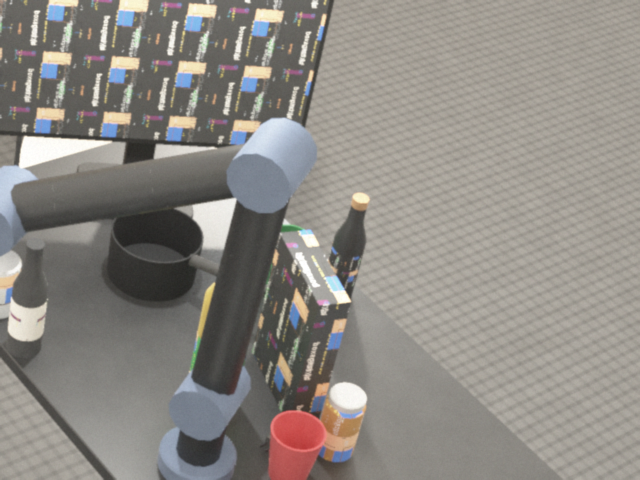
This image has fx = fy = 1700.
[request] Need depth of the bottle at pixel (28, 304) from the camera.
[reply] 2.84 metres
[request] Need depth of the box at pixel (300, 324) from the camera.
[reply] 2.82 metres
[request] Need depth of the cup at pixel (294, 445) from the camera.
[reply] 2.83 metres
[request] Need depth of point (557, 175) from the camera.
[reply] 5.31 metres
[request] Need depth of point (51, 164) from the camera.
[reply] 3.36 metres
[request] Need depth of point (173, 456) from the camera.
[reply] 2.76 metres
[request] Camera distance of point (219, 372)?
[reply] 2.62 metres
